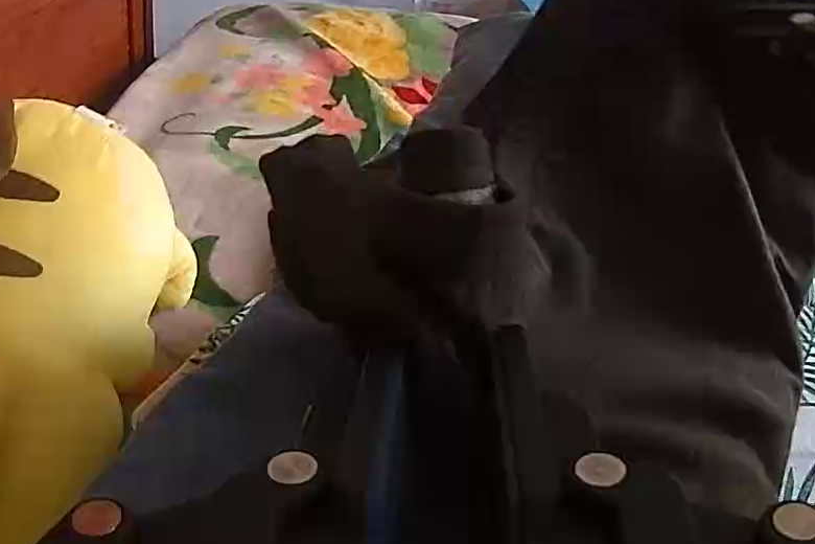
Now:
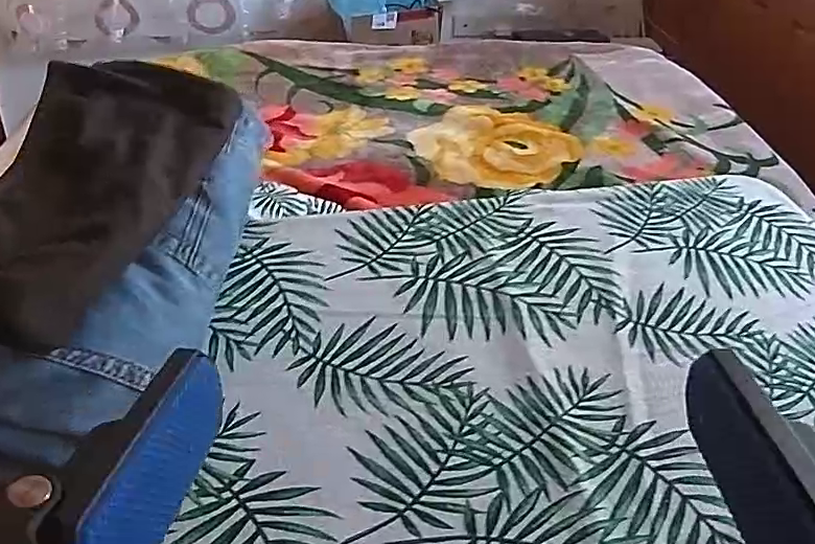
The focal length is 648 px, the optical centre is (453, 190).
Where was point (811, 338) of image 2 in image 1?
out of view
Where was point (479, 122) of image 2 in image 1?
hidden
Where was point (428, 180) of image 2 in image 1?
hidden
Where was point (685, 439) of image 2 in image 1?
out of view
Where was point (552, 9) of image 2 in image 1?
hidden
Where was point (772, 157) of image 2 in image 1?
out of view
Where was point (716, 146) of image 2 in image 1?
out of view
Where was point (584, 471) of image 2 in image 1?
out of view
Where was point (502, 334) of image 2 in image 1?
out of view
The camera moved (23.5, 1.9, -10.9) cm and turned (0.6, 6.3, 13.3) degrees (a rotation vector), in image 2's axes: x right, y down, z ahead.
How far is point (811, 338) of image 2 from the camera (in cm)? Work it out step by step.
In image 1: out of view, so can't triangulate
Depth by eye ~ 38.9 cm
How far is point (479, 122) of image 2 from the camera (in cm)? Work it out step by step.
In image 1: hidden, so can't triangulate
Depth by eye ~ 121.7 cm
